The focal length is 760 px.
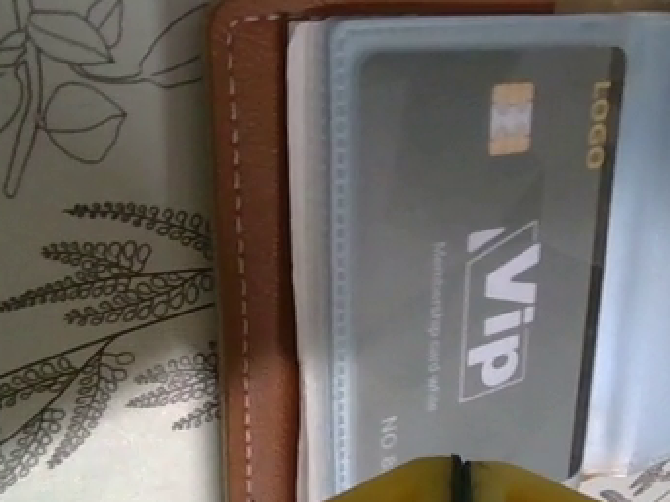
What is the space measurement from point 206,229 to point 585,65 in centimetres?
6.5

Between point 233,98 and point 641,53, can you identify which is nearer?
point 233,98

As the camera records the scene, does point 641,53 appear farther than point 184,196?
Yes

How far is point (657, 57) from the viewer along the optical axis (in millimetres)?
127

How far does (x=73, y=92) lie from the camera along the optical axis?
0.307 ft

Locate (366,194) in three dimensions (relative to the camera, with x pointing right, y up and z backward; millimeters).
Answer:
(4, 8, -104)

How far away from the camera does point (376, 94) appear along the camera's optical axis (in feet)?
0.329

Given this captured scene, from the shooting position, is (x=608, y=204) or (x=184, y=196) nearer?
(x=184, y=196)

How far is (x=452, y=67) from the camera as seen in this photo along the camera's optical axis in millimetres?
106

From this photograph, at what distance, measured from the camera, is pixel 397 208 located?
0.108 metres

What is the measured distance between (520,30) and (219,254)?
0.180 ft

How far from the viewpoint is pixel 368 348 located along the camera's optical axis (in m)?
0.113

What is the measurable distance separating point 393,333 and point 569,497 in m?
0.042

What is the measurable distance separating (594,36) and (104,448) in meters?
0.096

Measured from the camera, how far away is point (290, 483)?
118 millimetres

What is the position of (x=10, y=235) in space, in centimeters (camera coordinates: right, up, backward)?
(-3.8, 0.2, -9.5)

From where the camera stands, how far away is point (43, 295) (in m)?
0.099

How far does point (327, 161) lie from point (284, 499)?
0.174 feet

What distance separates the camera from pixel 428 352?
0.119 meters

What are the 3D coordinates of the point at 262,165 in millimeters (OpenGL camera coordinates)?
(-9, 11, -100)
